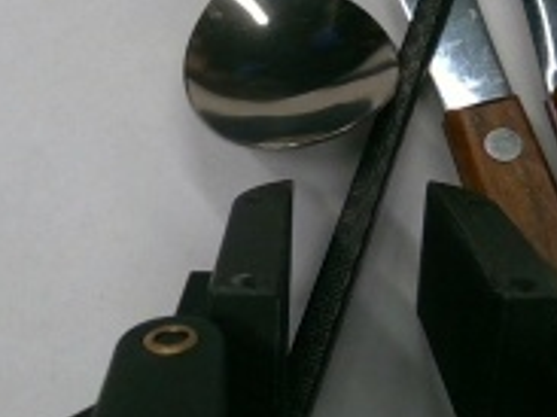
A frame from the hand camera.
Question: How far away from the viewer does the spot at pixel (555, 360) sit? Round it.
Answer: It's about 7 cm away.

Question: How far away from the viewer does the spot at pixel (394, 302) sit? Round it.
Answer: It's about 11 cm away.

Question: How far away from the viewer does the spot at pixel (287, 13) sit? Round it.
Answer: It's about 10 cm away.

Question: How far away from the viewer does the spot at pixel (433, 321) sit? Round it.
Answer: It's about 8 cm away.

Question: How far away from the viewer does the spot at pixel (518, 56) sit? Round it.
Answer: It's about 12 cm away.

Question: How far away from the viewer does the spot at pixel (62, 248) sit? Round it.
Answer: It's about 12 cm away.

